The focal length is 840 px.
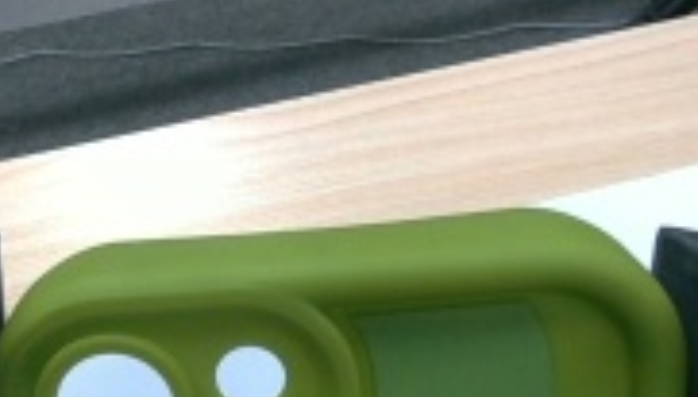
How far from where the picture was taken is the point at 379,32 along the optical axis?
4.759ft

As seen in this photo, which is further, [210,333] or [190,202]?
[190,202]

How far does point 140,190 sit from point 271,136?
0.059 meters

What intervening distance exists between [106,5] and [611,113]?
4.366 feet

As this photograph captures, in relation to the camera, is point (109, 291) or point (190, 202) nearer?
point (109, 291)

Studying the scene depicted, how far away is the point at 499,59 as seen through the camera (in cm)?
37.8

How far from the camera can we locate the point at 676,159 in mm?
333

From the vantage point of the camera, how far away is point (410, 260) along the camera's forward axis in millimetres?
84

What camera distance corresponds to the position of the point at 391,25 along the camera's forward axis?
4.815 feet

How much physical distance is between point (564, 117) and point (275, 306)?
287 mm

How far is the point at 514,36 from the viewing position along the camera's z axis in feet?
4.748

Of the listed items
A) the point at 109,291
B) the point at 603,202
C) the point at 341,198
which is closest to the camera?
the point at 109,291

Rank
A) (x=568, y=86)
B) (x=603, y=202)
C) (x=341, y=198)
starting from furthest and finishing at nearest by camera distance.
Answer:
(x=568, y=86) → (x=341, y=198) → (x=603, y=202)

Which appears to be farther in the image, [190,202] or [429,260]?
[190,202]

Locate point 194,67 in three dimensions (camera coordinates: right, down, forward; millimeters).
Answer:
(-261, -219, 1387)

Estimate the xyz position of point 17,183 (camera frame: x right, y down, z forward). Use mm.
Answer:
(-131, -6, 318)

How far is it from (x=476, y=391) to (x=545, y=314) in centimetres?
1.0

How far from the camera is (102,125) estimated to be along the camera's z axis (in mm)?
1295

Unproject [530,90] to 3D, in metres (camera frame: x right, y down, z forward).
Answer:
(0.074, -0.045, 0.363)

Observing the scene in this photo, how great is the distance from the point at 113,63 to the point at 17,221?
3.786ft

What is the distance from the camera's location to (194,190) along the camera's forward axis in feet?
1.042

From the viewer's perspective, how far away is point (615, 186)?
11.64 inches
